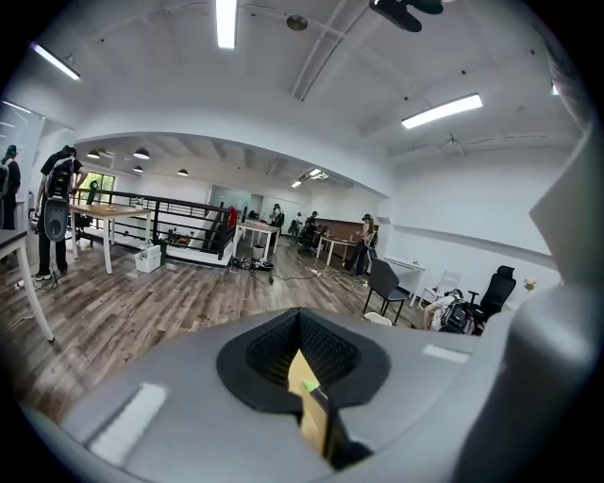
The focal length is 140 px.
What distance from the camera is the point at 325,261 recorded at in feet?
15.088

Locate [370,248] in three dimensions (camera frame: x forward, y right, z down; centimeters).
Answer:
(375.4, 197.8, 24.5)

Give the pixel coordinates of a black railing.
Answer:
(179, 218)

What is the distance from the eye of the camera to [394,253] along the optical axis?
341.1 centimetres

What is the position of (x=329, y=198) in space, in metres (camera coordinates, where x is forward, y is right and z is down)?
(6.091, 1.324, -1.832)

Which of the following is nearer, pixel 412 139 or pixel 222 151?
pixel 412 139

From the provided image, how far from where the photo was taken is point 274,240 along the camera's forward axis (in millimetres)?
4851

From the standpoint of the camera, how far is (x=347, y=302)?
6.986 ft

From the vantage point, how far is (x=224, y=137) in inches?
80.36

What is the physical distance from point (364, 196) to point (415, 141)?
251.0 cm

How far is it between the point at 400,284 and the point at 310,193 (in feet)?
15.064

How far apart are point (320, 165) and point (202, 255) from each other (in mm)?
2946

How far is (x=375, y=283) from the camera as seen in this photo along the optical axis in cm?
171.8

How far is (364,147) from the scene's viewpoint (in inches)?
116.22

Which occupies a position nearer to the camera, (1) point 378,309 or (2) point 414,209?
(1) point 378,309

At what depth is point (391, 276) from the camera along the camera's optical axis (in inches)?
57.10

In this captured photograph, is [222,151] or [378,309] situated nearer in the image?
[378,309]

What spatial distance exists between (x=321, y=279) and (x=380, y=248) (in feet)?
6.698
